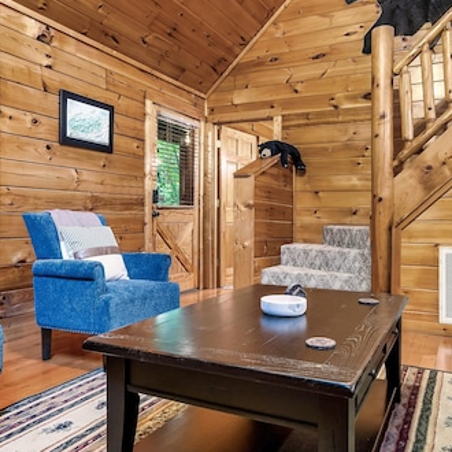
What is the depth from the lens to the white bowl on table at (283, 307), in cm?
161.3
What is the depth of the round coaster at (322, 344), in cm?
123.4
